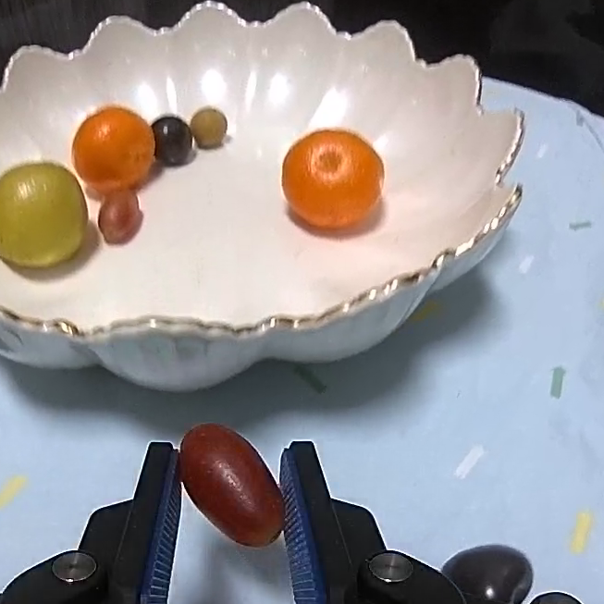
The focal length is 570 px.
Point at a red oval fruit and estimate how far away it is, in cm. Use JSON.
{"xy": [223, 475], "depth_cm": 10.9}
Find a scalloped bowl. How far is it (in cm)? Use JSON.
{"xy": [218, 283], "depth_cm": 24.1}
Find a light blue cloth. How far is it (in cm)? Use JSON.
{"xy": [583, 404], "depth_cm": 18.5}
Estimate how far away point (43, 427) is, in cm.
20.0
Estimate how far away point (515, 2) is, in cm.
39.9
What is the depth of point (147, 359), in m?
0.151
